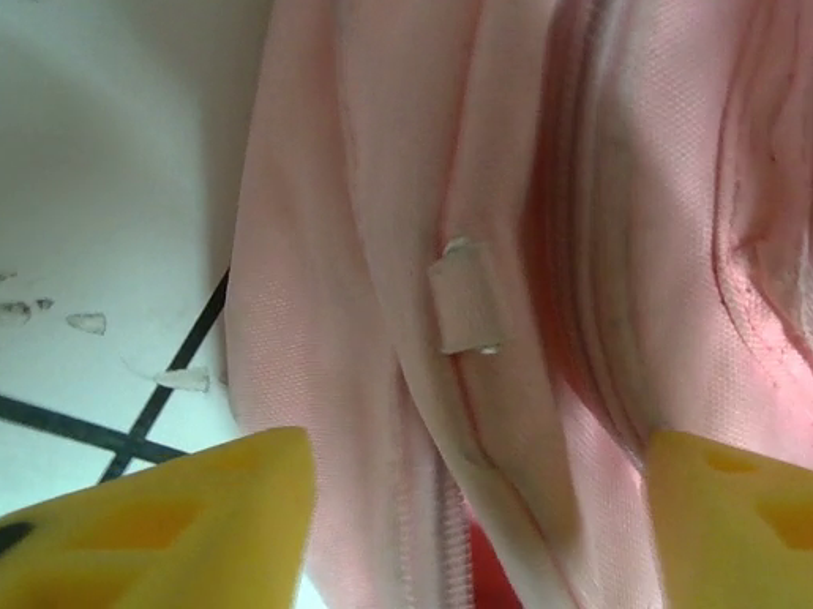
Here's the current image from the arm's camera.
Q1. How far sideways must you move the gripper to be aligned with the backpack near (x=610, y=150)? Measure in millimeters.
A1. Right 19 millimeters

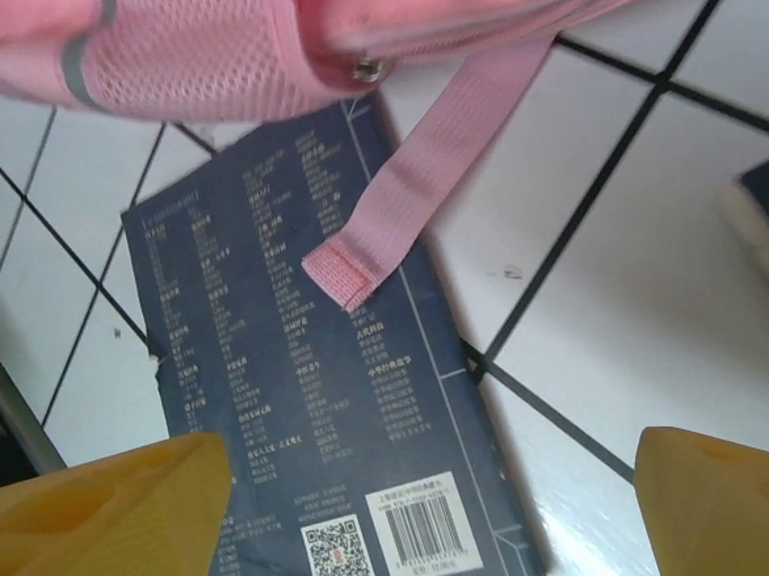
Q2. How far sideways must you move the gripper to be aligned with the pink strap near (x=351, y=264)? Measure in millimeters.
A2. Left 26 millimeters

